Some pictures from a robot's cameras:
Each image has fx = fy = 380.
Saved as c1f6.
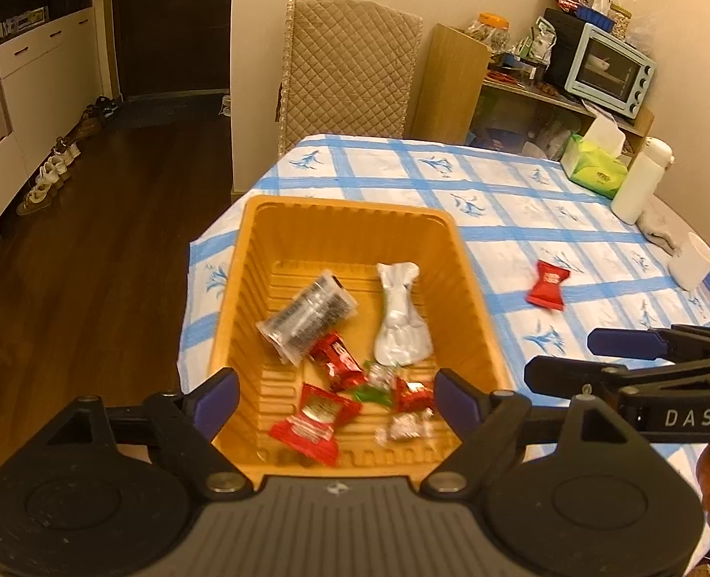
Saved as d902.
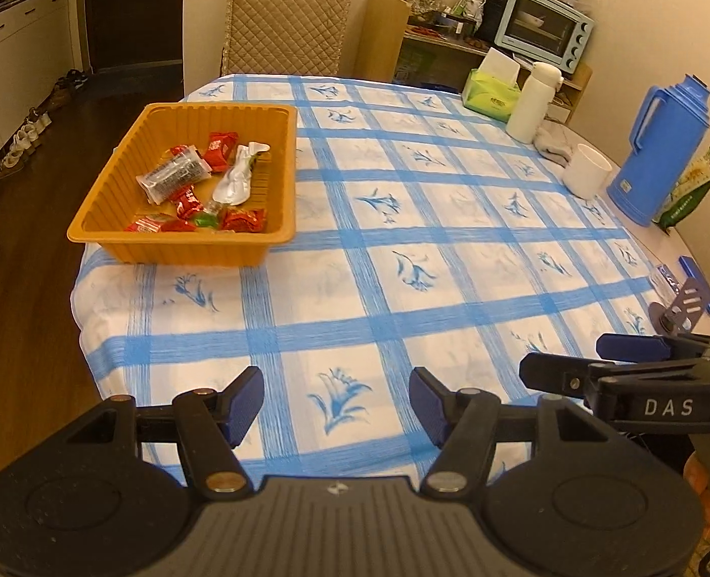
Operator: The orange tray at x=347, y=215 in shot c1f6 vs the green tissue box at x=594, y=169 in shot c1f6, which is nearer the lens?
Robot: the orange tray
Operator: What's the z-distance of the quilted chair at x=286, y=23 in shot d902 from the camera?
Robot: About 106.3cm from the camera.
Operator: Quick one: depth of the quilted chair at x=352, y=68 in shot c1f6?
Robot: Close to 105.5cm.
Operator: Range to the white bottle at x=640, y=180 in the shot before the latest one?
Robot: Roughly 56.2cm.
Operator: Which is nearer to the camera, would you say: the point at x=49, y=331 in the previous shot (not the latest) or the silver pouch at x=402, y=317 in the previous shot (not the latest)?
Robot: The silver pouch at x=402, y=317 in the previous shot (not the latest) sits closer.
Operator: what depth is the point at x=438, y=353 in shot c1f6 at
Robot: The camera is 34.4cm from the point at x=438, y=353 in shot c1f6.
